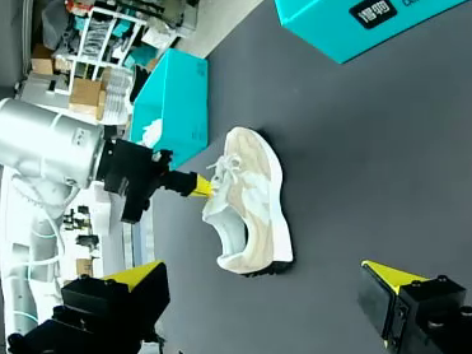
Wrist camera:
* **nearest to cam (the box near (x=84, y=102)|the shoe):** the shoe
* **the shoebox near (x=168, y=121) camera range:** 0.647 m
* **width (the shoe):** 0.131 m
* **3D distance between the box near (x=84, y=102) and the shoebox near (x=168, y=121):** 2.503 m
